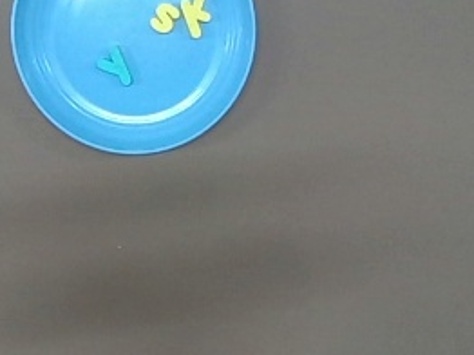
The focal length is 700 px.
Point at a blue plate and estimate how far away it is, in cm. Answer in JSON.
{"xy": [132, 20], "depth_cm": 58.2}
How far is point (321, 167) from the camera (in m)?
0.619
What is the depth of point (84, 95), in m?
0.594
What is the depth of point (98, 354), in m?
0.653
